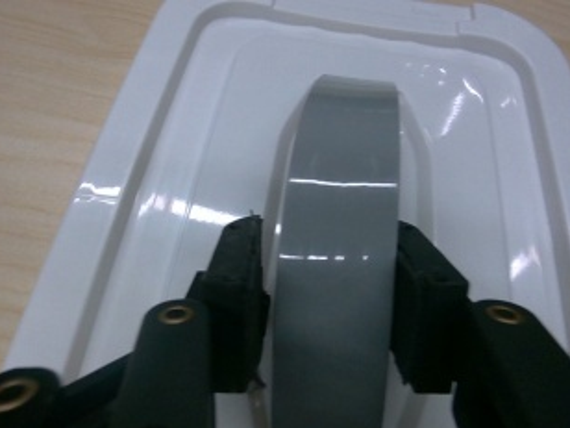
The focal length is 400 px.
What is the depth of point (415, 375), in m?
0.074
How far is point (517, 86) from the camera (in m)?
0.162
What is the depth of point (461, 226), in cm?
13.4
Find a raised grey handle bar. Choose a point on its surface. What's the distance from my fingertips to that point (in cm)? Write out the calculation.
Where the fingertips would meet: at (314, 245), depth ≈ 11.2 cm
Raised grey handle bar: at (345, 223), depth ≈ 8.1 cm
Ahead = object depth − fingertip depth = 8.1 − 11.2 = -3.1 cm
Right of the fingertips ≈ 0.4 cm
Down from the fingertips ≈ -0.6 cm
Straight-line distance = √(ahead² + right² + down²) = √((-3.1)² + 0.4² + (-0.6)²) = 3.2 cm
